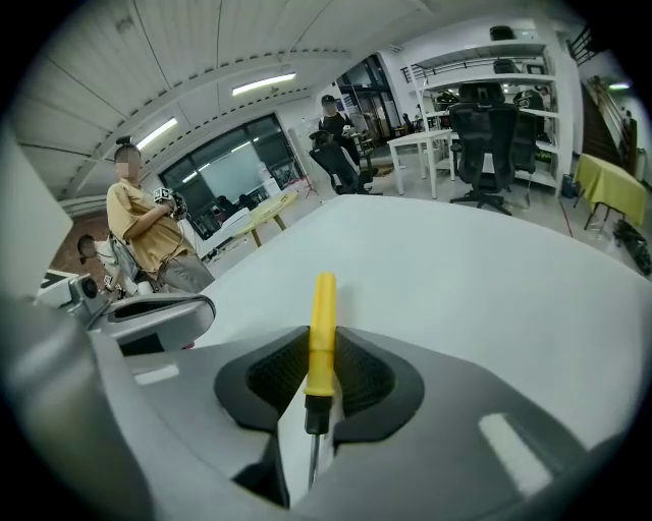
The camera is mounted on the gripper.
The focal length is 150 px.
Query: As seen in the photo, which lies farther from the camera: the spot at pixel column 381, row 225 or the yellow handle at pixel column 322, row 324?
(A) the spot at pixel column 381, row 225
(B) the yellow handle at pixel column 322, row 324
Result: (A) the spot at pixel column 381, row 225
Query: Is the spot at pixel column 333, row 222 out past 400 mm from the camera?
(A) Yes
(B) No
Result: (B) No
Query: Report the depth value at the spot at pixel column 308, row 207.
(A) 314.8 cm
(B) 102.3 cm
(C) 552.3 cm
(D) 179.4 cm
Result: (A) 314.8 cm
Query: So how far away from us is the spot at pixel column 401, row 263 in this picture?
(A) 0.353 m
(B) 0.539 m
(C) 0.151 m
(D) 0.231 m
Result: (C) 0.151 m
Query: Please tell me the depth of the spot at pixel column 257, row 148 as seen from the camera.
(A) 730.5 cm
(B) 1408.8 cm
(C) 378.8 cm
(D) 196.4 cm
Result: (C) 378.8 cm
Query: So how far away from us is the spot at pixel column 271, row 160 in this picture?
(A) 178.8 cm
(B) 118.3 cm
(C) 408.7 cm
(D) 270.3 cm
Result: (C) 408.7 cm
